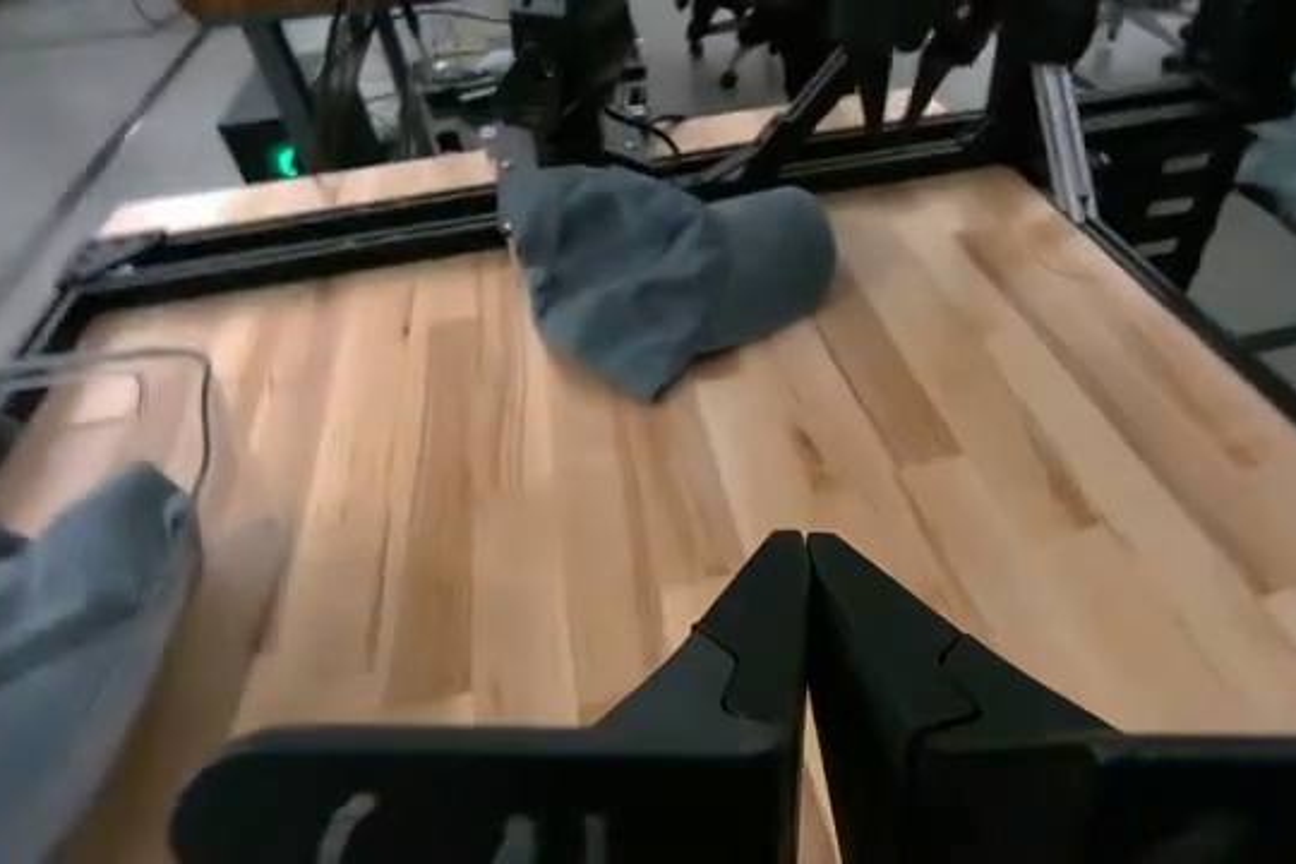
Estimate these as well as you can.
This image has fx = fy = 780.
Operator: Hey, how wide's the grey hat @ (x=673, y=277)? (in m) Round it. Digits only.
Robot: 0.20
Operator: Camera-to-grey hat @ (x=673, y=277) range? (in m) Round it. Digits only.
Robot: 0.48
